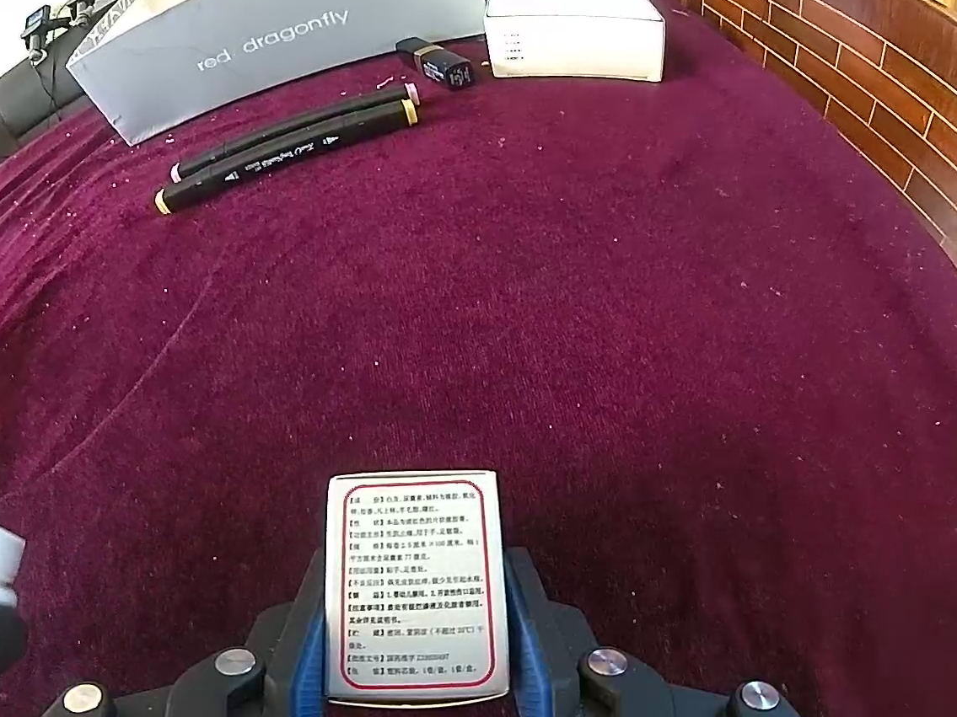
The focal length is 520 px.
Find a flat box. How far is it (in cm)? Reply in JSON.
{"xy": [416, 585], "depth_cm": 9.3}
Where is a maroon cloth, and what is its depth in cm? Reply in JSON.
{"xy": [614, 320], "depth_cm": 15.2}
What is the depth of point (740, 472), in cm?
12.2
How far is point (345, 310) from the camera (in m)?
0.17
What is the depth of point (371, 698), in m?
0.09
